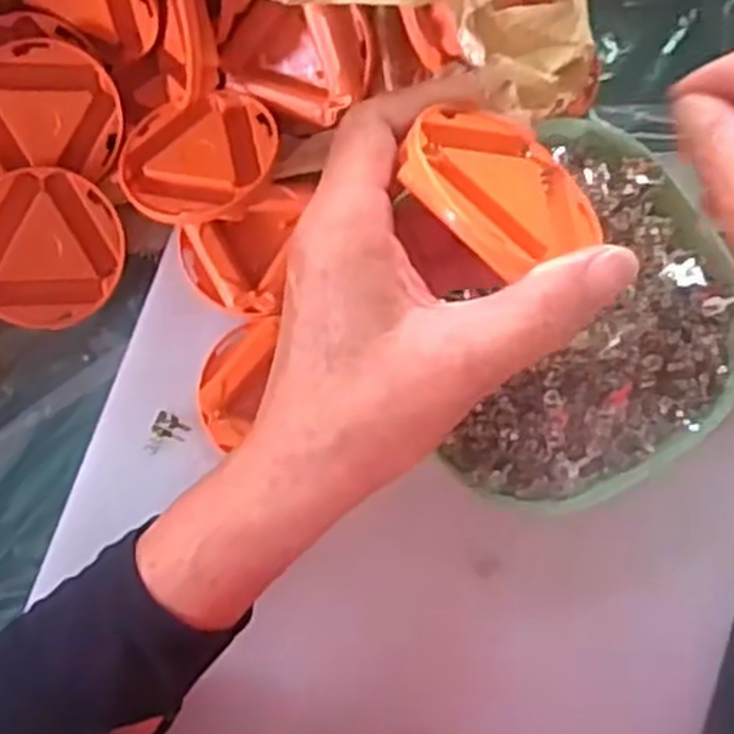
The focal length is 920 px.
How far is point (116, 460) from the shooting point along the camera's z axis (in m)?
0.374

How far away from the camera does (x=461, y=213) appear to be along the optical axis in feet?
0.823

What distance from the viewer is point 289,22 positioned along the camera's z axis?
0.364 m

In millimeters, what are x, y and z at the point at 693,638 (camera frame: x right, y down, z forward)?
(126, 107, 386)

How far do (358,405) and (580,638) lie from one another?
0.182m

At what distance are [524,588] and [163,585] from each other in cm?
16.5

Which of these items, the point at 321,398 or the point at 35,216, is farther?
the point at 35,216

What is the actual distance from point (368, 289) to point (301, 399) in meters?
0.036

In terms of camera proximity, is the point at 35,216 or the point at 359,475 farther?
the point at 35,216

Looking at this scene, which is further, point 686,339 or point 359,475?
point 686,339

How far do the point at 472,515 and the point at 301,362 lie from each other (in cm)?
15.2

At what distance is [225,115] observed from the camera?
374mm

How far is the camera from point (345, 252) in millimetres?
250

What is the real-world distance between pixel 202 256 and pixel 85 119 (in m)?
0.075

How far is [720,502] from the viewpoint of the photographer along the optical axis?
0.387m

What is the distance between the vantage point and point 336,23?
1.150ft

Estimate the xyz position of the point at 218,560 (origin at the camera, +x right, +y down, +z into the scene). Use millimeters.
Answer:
(-45, 57, 268)

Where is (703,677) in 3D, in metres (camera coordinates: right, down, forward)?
(0.129, 0.122, 0.386)

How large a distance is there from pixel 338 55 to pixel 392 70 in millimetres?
23

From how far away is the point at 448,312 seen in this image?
25.1 cm

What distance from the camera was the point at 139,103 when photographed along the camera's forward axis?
1.269ft
